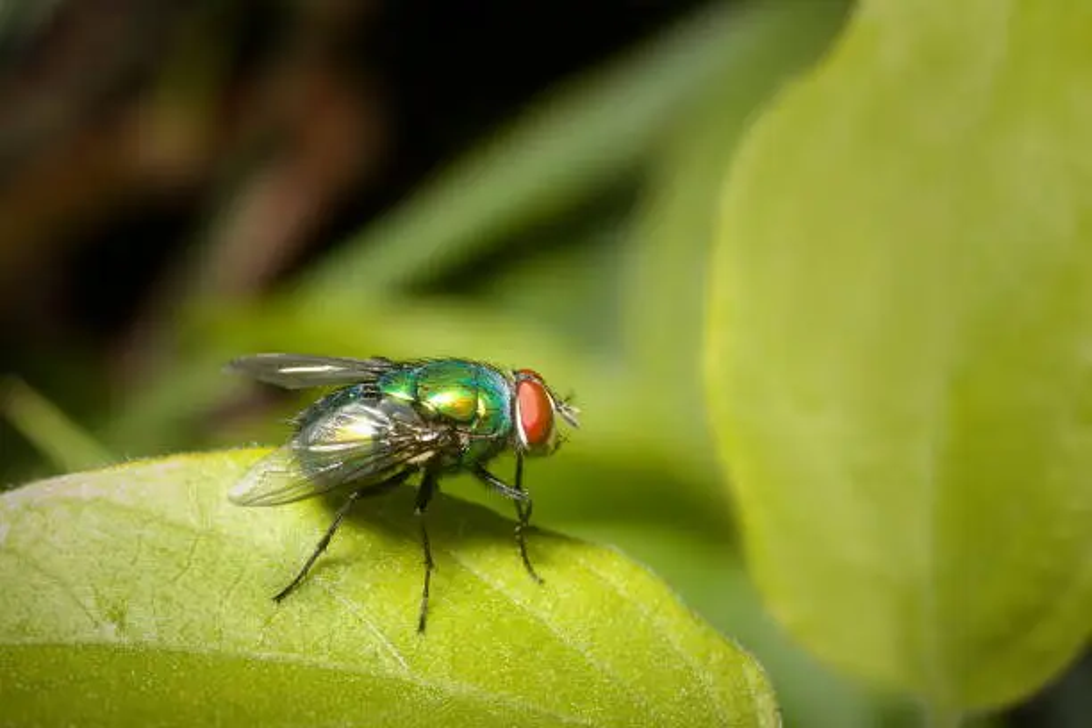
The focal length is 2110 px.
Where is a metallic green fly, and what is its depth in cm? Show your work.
Pixel: (400, 436)
Edges: (229, 493), (575, 421)
Size in the image = sqrt((575 - 229)^2 + (493 - 421)^2) = 353 px
True size: about 1.0 cm
Depth = focal length * true size / size in the image = 2110 * 1.0 / 353 = 6.0 cm
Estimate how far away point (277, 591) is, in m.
0.047
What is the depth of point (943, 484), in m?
0.055
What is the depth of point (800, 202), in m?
0.054
